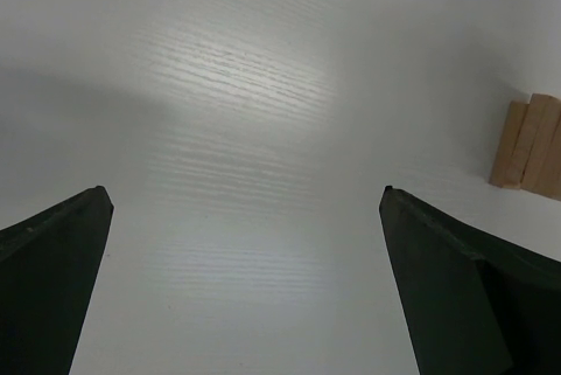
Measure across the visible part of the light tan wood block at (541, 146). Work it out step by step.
True size ≈ 7.4 cm
Edges: (527, 190), (556, 100)
Size in pixels = sqrt((556 - 527)^2 + (190 - 100)^2) = 95 px
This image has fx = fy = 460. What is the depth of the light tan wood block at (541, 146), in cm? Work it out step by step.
Depth = focal length * true size / size in pixels = 460 * 7.4 / 95 = 35.8 cm
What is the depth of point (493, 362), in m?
0.079
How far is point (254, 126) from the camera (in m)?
0.296
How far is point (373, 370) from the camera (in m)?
0.389
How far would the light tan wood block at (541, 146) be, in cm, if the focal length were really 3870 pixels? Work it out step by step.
Depth = focal length * true size / size in pixels = 3870 * 7.4 / 95 = 301.5 cm
